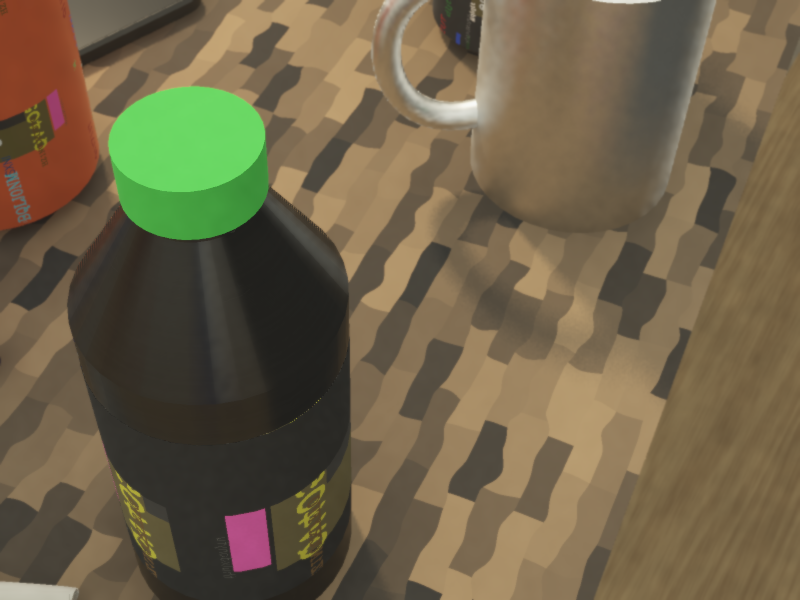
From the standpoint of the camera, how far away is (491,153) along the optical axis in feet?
1.40

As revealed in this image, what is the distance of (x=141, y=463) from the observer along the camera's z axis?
0.912 ft

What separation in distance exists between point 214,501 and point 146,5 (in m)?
0.28

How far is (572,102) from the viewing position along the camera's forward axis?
38.8cm

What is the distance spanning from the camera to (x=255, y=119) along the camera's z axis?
243 mm

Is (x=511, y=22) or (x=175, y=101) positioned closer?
(x=175, y=101)

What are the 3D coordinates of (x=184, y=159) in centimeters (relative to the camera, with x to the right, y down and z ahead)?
(-4.1, -2.7, 23.5)

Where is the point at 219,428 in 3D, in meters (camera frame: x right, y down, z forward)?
(-0.038, 0.027, 0.261)

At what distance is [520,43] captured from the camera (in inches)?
15.07

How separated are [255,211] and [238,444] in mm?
54

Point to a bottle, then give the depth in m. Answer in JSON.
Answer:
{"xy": [217, 358], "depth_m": 0.251}

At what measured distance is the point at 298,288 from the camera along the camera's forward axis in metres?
0.26

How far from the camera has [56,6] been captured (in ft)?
1.25

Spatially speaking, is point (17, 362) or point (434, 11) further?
point (434, 11)

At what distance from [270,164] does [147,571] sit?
0.17 metres

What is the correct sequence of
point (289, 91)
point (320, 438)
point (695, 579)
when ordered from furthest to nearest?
point (695, 579), point (289, 91), point (320, 438)

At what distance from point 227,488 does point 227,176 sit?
0.265ft

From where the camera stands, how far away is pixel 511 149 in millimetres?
415
